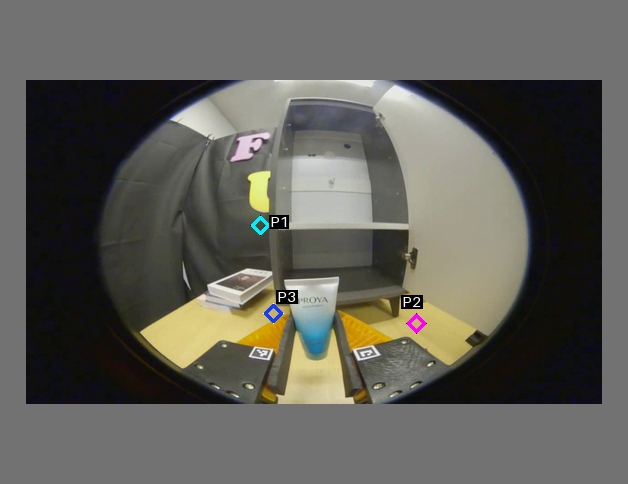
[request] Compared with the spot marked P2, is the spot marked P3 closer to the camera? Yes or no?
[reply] no
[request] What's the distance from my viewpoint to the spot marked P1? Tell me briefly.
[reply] Estimated at 0.824m.
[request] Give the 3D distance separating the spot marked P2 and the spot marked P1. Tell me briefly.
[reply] Roughly 0.939m.
